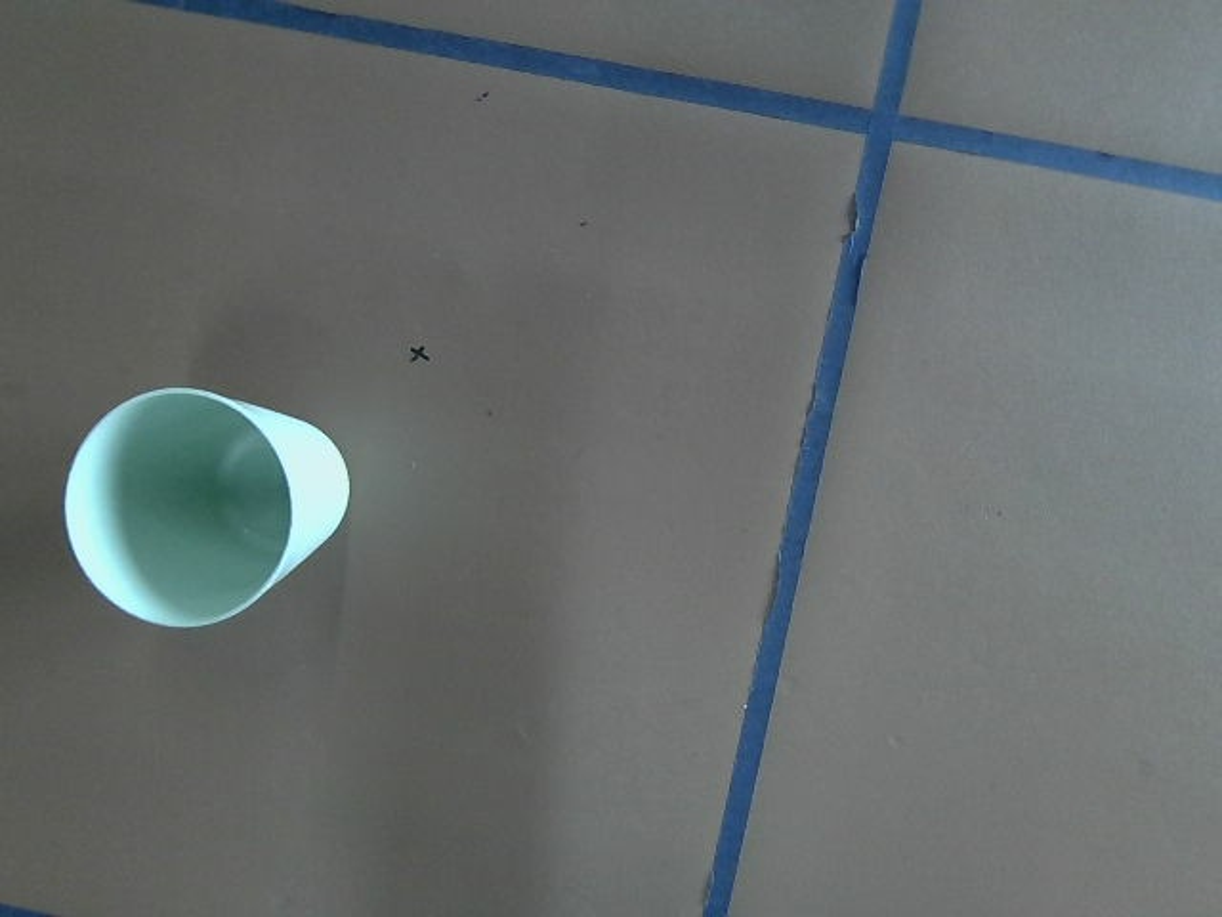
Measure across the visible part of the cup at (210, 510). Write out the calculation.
Physical size ≈ 8.6 cm
Edge pixels: (120, 405), (273, 583)
Apparent size = √((273 − 120)² + (583 − 405)²) = 235 px
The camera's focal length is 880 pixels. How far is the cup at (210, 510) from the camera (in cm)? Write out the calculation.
Depth = focal length × physical size ÷ apparent size = 880 × 8.6 ÷ 235 = 32.2 cm
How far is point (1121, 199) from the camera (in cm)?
34.9
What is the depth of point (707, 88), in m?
0.352
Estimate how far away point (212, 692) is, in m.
0.372
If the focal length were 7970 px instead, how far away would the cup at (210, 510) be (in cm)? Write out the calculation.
Depth = focal length × physical size ÷ apparent size = 7970 × 8.6 ÷ 235 = 291.7 cm
